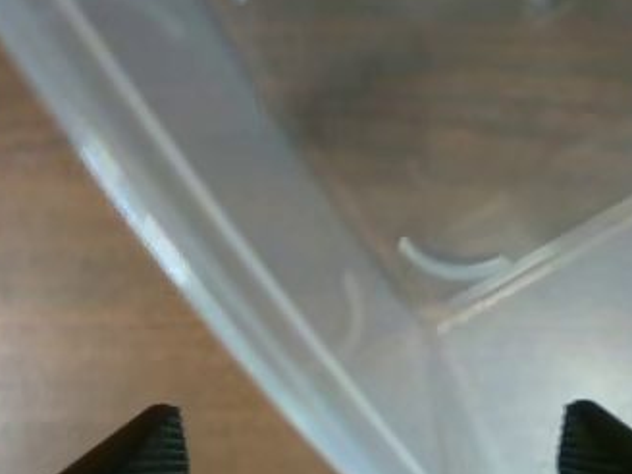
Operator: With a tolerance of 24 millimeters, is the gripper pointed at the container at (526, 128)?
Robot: no
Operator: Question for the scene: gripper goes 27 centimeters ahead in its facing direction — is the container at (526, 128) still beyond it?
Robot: no
